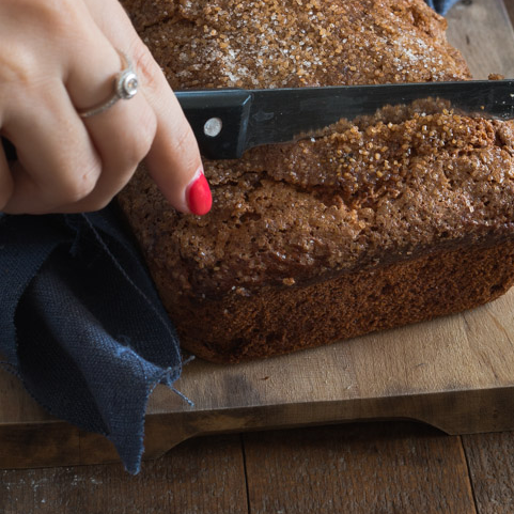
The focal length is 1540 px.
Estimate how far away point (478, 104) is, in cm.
46.1
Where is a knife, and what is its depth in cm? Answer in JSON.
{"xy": [330, 106], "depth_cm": 45.0}
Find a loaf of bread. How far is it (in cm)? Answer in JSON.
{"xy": [298, 22], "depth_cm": 47.5}
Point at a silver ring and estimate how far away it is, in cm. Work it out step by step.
Location: (119, 88)
Edges: (86, 119), (133, 65)
Span in pixels = √((133 - 86)² + (119 - 65)²) = 72 px
True span ≈ 1.8 cm
Distance from the camera = focal length × true span / span in pixels = 1540 × 1.8 / 72 = 38.5 cm
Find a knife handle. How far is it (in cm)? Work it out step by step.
Location: (218, 121)
Edges: (197, 91), (239, 157)
Span in pixels = √((239 - 197)² + (157 - 91)²) = 78 px
True span ≈ 2.2 cm
Distance from the camera = focal length × true span / span in pixels = 1540 × 2.2 / 78 = 43.4 cm
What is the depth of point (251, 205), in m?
0.441
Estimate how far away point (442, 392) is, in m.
0.443
